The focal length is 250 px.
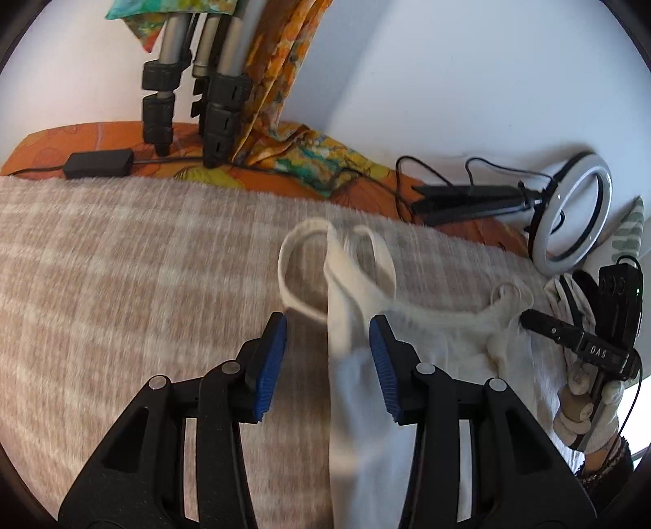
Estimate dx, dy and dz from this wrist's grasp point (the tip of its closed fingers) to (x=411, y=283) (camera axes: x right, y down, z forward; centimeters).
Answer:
(6.3, -1.5, 4.5)

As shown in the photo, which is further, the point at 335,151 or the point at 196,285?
the point at 335,151

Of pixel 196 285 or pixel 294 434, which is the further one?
pixel 196 285

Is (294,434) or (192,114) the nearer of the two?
(294,434)

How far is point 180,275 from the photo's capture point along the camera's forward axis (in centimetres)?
11.5

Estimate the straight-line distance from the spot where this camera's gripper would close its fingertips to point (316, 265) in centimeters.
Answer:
3.6

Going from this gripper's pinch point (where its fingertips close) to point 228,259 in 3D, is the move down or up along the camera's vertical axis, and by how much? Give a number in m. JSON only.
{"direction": "up", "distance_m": 0.034}

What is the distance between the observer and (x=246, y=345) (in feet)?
0.301

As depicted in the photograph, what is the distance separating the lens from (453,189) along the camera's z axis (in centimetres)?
22.4

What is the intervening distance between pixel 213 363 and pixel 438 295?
161 millimetres

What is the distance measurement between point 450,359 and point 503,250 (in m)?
0.221

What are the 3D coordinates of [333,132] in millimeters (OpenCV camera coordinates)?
(7, -116, 214)

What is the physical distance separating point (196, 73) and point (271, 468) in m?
0.220

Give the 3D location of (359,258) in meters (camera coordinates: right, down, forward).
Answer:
(0.021, 0.001, 0.160)

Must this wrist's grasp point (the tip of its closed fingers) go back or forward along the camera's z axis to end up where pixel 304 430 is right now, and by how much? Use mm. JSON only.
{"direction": "back", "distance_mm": 32}

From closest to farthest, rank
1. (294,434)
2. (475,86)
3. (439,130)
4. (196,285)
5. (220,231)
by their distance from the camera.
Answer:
(294,434) → (196,285) → (220,231) → (475,86) → (439,130)

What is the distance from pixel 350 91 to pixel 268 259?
156 mm

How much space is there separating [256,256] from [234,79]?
107mm

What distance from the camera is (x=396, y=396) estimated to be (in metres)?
0.068

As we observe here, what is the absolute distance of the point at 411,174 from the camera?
25.2 centimetres

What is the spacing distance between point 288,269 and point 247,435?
0.093 metres

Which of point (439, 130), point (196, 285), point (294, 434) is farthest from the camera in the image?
point (439, 130)

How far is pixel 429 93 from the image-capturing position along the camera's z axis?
0.583ft

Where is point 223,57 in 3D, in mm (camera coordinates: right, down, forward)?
(-57, -111, 97)

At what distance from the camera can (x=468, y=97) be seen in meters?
0.175

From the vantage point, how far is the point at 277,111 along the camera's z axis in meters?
0.147

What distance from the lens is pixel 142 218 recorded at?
12.0 cm
